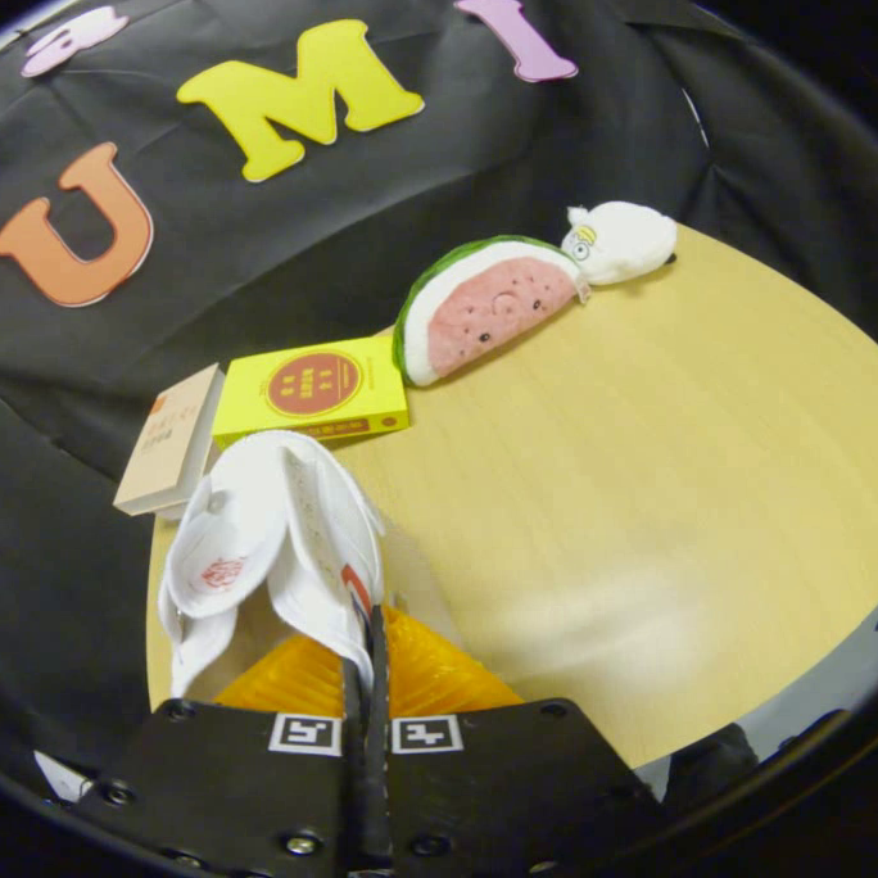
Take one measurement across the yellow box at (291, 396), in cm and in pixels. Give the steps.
Physical size ≈ 25.2 cm
Opposite edges: (216, 408), (402, 380)
Size in pixels = √((402 − 216)² + (408 − 380)²) = 188 px
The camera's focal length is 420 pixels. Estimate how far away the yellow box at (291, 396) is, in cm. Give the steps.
Depth = focal length × physical size ÷ size in pixels = 420 × 25.2 ÷ 188 = 56.3 cm
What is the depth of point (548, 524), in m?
0.36
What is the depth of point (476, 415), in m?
0.50
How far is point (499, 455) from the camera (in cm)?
44.6
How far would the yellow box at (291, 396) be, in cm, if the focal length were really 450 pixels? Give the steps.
Depth = focal length × physical size ÷ size in pixels = 450 × 25.2 ÷ 188 = 60.3 cm
